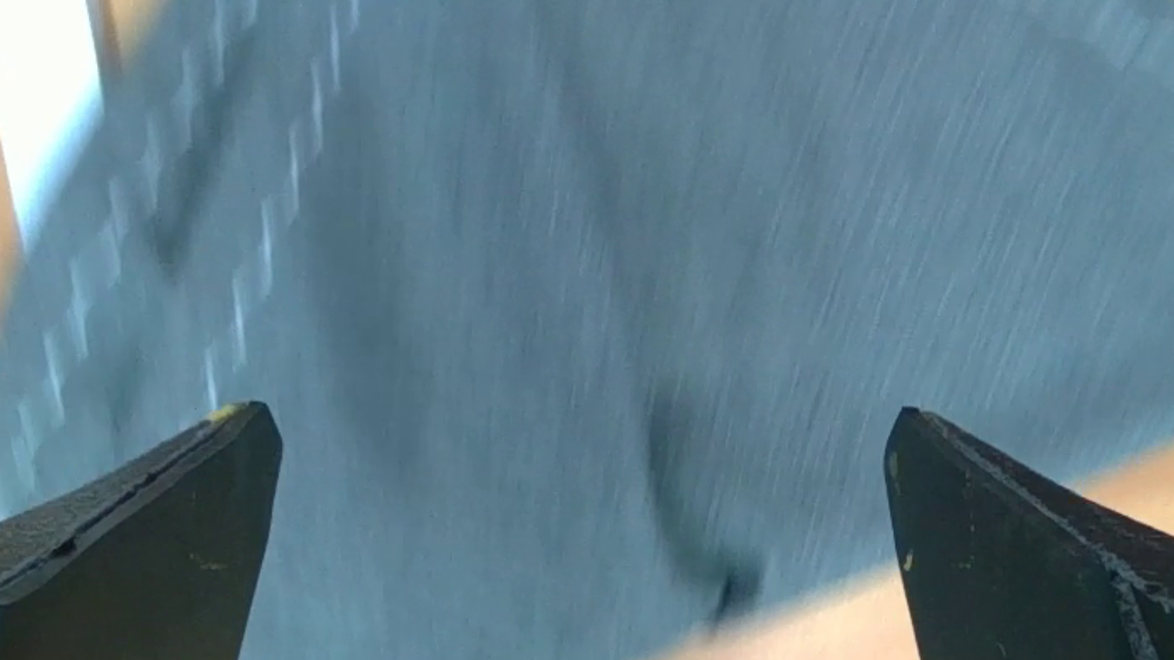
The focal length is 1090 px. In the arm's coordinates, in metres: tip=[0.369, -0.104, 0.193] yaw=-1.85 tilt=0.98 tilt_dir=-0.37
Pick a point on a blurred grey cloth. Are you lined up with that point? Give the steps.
Blurred grey cloth: pixel (632, 239)
Going straight down, the gripper lands at: (503, 421)
Gap right in the image ≈ 0.039 m
Gap up in the image ≈ 0.056 m
Image right, in the arm's axes = (cos(yaw), sin(yaw)) = (cos(-1.85), sin(-1.85)) = (-0.276, -0.961)
Image up, in the arm's axes = (-sin(yaw), cos(yaw)) = (0.961, -0.276)
Move = gap right · image right + gap up · image up = 0.039 · (-0.276, -0.961) + 0.056 · (0.961, -0.276) = (0.043, -0.053) m
Goal = tip + move = (0.369, -0.104) + (0.043, -0.053) = (0.412, -0.157) m
Length of the move = √(0.043² + (-0.053)²) = 0.068 m
Lined up (within 0.02 m)? 0.068 ≥ 0.02, so no
